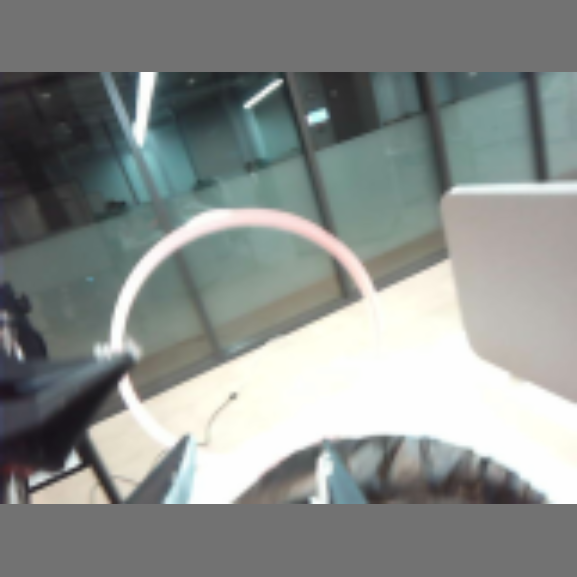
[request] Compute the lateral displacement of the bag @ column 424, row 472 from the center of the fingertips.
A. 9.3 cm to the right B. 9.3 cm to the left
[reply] A. 9.3 cm to the right
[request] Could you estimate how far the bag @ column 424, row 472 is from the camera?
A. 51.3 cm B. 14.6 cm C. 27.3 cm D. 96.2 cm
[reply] C. 27.3 cm
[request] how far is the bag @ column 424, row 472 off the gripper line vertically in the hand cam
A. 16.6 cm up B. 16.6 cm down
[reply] B. 16.6 cm down
